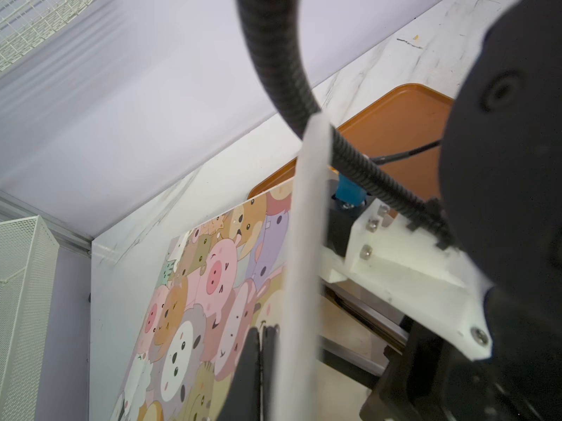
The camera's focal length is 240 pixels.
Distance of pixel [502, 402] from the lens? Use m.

0.096m.

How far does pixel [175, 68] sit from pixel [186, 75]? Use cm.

2.3cm.

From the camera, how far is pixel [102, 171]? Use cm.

47.2cm.

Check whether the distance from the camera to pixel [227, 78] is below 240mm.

No.

